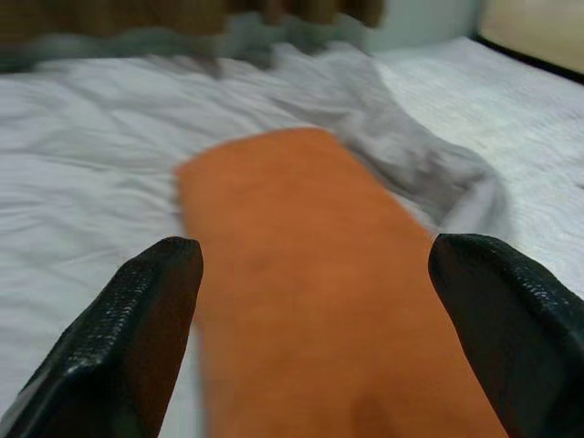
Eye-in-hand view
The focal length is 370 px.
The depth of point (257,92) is 75.5 centimetres.
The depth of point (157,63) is 79.7 centimetres.
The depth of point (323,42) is 92.4 centimetres.
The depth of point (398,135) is 56.9 centimetres.
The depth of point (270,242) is 31.5 centimetres.
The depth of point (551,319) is 6.1 centimetres.
